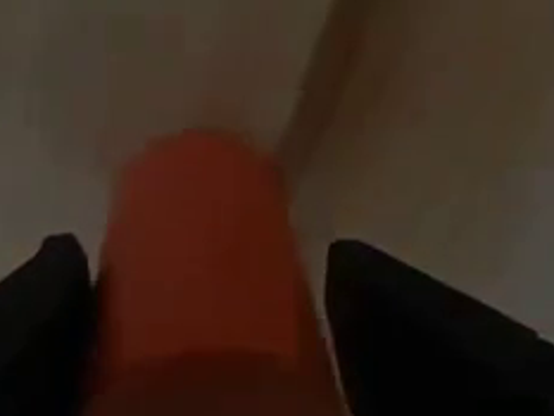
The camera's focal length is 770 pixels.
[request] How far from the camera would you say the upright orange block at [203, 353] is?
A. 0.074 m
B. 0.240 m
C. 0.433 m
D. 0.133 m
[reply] A. 0.074 m
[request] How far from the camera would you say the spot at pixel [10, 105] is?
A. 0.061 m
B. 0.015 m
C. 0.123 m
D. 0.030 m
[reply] C. 0.123 m
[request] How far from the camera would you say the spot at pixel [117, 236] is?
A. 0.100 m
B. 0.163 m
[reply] A. 0.100 m
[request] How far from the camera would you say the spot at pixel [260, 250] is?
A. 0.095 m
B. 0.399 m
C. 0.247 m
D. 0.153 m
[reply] A. 0.095 m
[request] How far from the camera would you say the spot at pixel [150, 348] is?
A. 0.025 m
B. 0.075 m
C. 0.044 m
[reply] B. 0.075 m
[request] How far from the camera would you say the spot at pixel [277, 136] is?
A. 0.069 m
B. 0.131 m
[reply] B. 0.131 m
